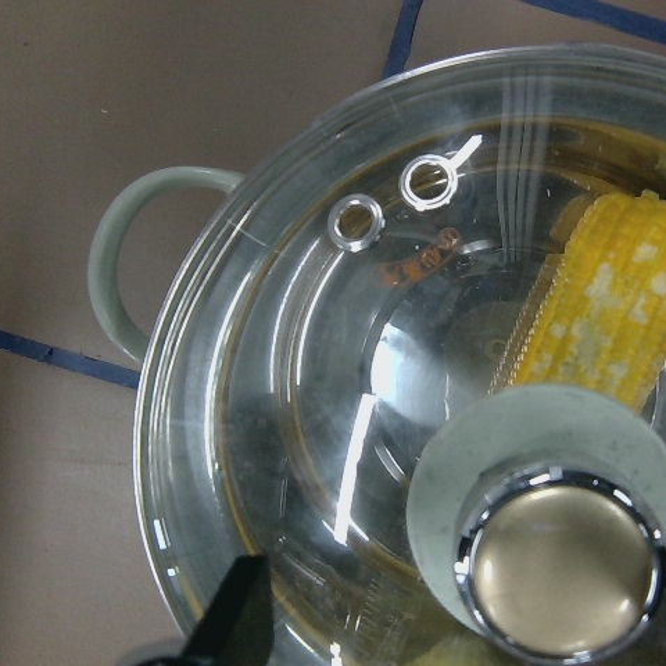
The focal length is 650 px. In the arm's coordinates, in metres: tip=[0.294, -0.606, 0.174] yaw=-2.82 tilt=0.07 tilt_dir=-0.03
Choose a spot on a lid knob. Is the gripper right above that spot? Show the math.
Lid knob: pixel (561, 562)
Going straight down, the gripper lands at: (462, 565)
Gap right in the picture ≈ 0.021 m
Gap up in the picture ≈ 0.011 m
Picture right, in the arm's axes = (cos(yaw), sin(yaw)) = (cos(-2.82), sin(-2.82)) = (-0.949, -0.316)
Picture up, in the arm's axes = (-sin(yaw), cos(yaw)) = (0.316, -0.949)
Move = gap right * picture right + gap up * picture up = 0.021 * (-0.949, -0.316) + 0.011 * (0.316, -0.949) = (-0.016, -0.017) m
Goal = tip + move = (0.294, -0.606) + (-0.016, -0.017) = (0.278, -0.623) m
Length of the move = sqrt((-0.016)^2 + (-0.017)^2) = 0.023 m
Lined up (within 0.02 m)? 0.023 >= 0.02, so no
